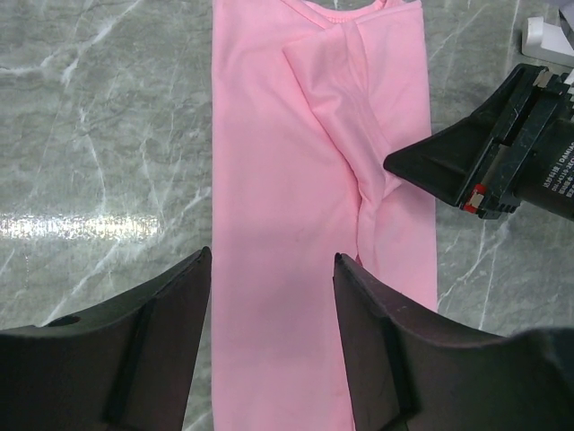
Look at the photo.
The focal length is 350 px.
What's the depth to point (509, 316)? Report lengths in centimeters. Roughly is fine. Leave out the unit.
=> 37
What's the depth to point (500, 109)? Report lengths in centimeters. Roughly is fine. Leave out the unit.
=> 23
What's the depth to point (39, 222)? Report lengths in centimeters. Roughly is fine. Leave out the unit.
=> 24
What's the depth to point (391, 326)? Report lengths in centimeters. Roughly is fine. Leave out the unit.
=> 8
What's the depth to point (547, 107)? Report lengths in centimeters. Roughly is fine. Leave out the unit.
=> 21
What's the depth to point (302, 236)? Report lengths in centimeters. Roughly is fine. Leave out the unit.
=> 30
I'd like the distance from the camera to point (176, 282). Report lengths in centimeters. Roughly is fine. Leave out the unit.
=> 11
